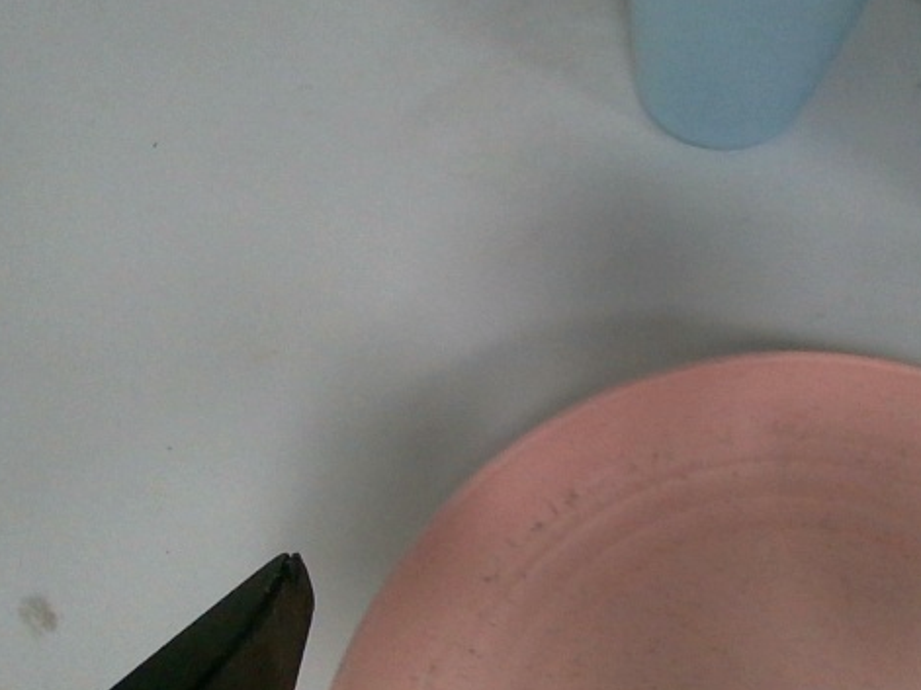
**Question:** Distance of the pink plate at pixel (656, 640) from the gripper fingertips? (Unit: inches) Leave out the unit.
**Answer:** 4.0

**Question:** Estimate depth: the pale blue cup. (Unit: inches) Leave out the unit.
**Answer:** 7.5

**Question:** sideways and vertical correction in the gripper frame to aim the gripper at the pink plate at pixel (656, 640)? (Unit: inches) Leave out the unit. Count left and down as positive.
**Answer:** [-0.8, 3.1]

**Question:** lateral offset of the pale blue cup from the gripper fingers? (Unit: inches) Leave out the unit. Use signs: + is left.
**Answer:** -1.6

